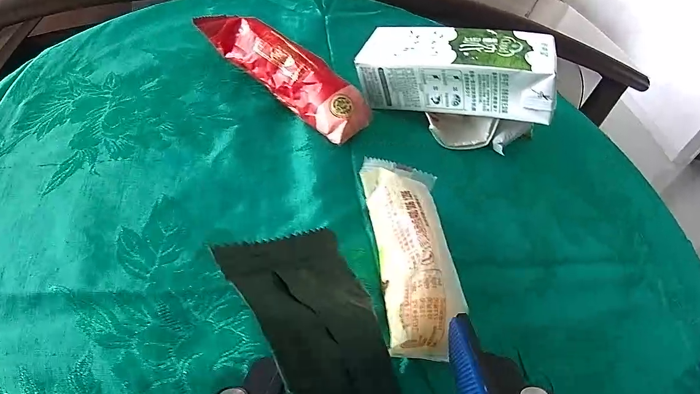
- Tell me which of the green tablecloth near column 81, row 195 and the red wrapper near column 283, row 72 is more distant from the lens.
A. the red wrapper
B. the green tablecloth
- A
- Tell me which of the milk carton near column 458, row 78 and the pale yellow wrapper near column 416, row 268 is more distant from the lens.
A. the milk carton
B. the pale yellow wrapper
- A
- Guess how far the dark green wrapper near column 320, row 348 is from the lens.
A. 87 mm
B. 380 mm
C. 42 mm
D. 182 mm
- A
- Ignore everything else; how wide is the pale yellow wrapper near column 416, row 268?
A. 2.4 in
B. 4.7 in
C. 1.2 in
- C
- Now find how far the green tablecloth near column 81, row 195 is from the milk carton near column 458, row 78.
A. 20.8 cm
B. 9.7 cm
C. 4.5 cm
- A
